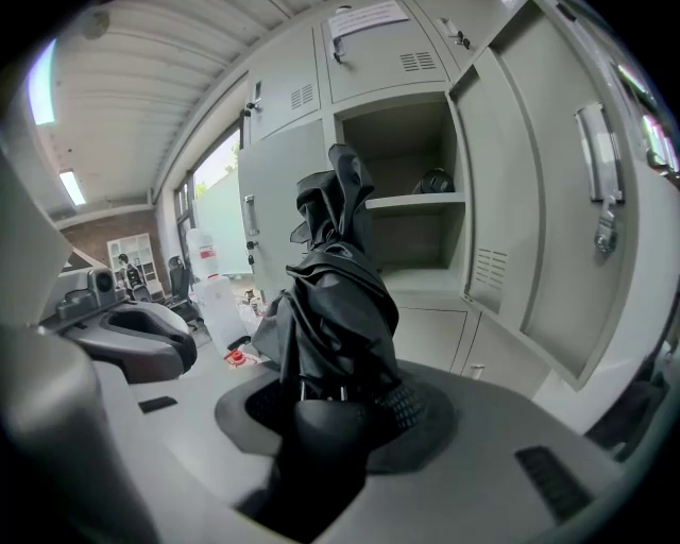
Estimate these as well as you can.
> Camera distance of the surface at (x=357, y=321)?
8.0 centimeters
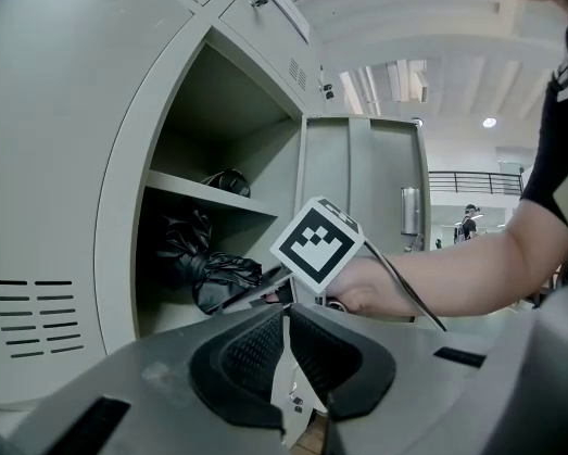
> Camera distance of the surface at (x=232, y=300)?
19.5 centimeters
